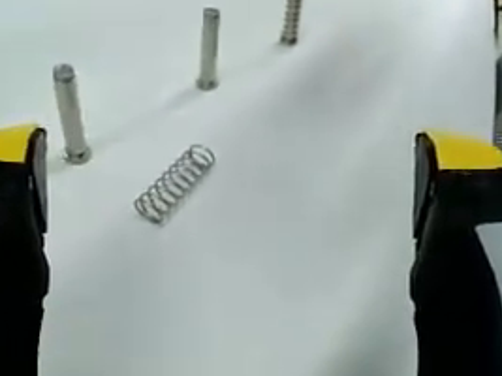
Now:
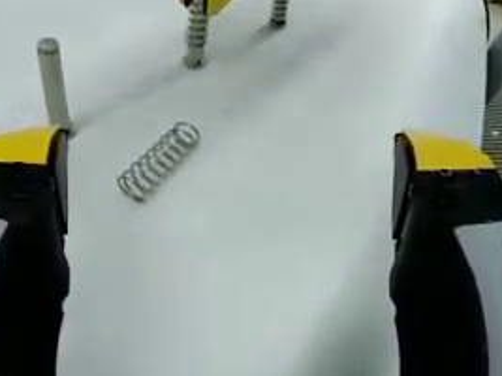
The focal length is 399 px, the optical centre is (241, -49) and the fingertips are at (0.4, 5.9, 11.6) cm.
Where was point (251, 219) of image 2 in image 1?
[267, 237]
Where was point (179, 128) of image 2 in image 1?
[194, 151]
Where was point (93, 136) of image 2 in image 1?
[107, 160]
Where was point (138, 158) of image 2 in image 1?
[154, 181]
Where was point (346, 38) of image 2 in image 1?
[360, 52]
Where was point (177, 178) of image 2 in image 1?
[193, 199]
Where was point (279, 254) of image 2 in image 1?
[296, 270]
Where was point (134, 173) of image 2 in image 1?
[151, 196]
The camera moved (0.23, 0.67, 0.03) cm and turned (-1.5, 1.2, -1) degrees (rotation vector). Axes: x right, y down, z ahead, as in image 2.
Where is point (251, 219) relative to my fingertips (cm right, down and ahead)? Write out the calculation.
In image 1: (267, 237)
Lens distortion: too large to triangulate
Estimated depth ≈ 15.1 cm
Right of the camera ≈ 0.4 cm
Down from the camera ≈ 12.1 cm
Offset = (right, down, depth) − fingertips = (0.4, 12.1, 15.1) − (0.4, 5.9, 11.6) = (0.0, 6.2, 3.5) cm
Between the fingers? no
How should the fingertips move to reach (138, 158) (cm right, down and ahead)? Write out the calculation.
In image 1: (154, 181)
Lens distortion: too large to triangulate
Estimated depth ≈ 17.4 cm
Right of the camera ≈ -5.1 cm
Down from the camera ≈ 10.3 cm
Offset = (right, down, depth) − fingertips = (-5.1, 10.3, 17.4) − (0.4, 5.9, 11.6) = (-5.5, 4.4, 5.8) cm
Between the fingers? no
